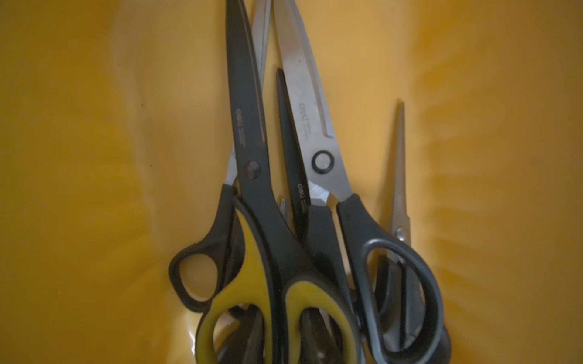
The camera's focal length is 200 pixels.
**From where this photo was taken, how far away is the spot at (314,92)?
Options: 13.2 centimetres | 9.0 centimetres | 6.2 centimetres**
9.0 centimetres

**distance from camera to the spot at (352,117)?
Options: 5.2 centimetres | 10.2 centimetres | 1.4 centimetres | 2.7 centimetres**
10.2 centimetres

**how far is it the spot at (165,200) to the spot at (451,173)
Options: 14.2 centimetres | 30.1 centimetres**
14.2 centimetres

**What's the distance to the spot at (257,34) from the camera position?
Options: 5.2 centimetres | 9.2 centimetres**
9.2 centimetres

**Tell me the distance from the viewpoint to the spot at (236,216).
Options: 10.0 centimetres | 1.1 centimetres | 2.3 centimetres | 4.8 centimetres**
10.0 centimetres

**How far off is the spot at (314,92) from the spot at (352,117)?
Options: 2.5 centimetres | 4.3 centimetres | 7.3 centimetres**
2.5 centimetres

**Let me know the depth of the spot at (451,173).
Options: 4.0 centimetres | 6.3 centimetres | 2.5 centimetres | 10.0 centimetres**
10.0 centimetres

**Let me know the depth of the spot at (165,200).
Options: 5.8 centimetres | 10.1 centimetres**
10.1 centimetres

